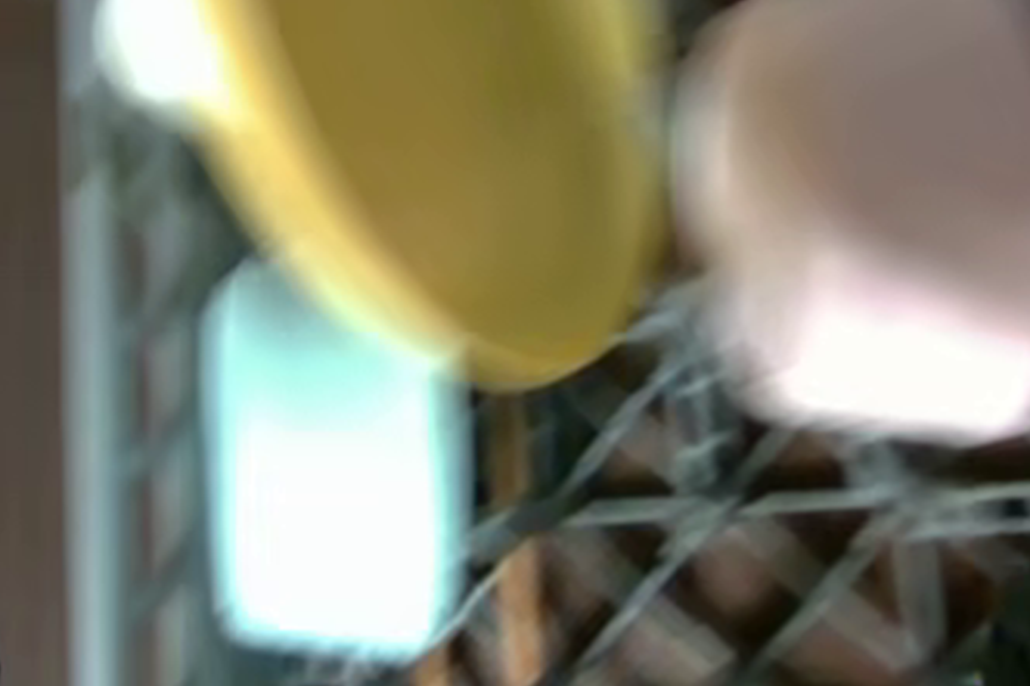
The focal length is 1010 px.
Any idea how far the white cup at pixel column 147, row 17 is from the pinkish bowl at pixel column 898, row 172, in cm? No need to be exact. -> 20cm
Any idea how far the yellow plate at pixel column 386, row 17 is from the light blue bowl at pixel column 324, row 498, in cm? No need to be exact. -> 11cm
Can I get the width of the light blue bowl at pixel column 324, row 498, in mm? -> 62mm
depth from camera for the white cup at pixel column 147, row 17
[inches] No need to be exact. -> 11in
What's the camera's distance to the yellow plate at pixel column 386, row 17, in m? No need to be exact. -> 0.21m
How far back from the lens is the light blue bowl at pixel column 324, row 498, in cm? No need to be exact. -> 23cm
